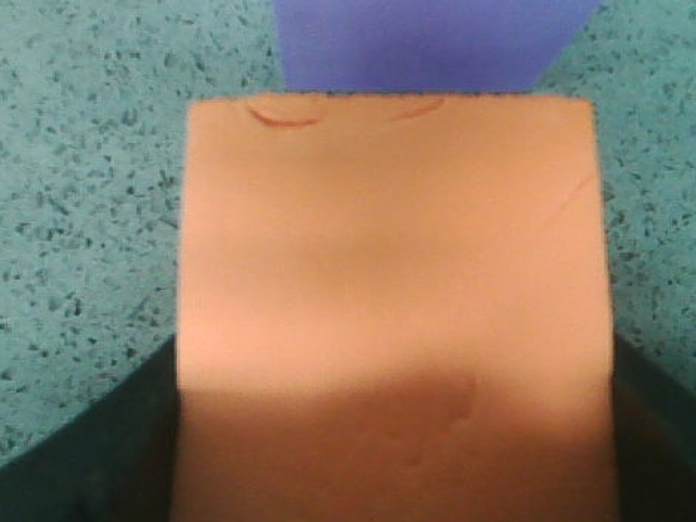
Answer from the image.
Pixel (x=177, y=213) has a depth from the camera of 168 millimetres.
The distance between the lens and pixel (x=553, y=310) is 94 millimetres.
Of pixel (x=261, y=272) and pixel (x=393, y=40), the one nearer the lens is pixel (x=261, y=272).
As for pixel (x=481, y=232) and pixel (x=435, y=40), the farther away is pixel (x=435, y=40).
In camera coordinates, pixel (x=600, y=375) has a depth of 93 millimetres.
